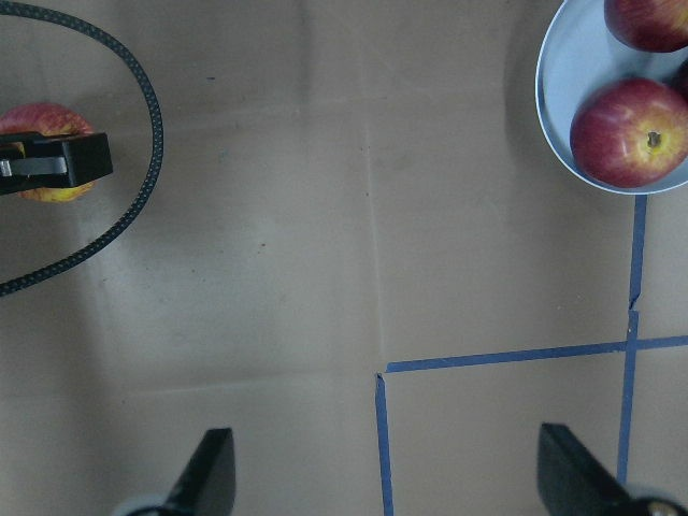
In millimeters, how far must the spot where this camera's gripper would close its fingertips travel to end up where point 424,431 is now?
352

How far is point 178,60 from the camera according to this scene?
1.293 feet

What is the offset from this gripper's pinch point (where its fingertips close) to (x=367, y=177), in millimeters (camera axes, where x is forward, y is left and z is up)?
(261, -3, 125)

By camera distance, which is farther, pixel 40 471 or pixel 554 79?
pixel 40 471

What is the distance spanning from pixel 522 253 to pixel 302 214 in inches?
7.77

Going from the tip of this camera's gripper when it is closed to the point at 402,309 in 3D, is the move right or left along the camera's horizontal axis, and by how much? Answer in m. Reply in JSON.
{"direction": "right", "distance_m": 0.037}

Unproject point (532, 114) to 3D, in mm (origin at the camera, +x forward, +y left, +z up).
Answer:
(409, -150, 116)

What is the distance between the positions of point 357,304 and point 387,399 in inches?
3.99

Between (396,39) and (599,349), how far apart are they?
33.6 centimetres

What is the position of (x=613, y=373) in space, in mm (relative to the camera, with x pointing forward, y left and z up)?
(474, -251, -114)

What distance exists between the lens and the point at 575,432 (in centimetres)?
49.1

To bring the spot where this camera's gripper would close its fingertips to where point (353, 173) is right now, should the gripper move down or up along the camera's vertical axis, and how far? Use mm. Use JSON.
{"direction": "up", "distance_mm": 129}

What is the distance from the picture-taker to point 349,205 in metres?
0.427

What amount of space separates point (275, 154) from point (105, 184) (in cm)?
14.6

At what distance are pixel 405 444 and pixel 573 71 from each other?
1.208 ft

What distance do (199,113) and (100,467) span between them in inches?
14.17

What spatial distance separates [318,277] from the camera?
444 millimetres

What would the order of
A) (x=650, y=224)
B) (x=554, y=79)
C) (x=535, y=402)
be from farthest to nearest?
(x=535, y=402) → (x=650, y=224) → (x=554, y=79)

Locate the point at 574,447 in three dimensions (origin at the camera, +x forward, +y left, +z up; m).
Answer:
(0.128, -0.058, -0.050)

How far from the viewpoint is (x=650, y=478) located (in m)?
0.507

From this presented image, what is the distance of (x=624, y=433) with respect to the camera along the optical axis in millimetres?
493

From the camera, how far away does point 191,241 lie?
433 mm

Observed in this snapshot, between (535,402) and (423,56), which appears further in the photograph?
(535,402)

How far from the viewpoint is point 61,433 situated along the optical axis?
1.577 ft

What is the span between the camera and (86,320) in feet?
1.476

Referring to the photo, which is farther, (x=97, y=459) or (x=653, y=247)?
(x=97, y=459)

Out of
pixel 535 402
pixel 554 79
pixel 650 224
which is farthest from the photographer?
pixel 535 402
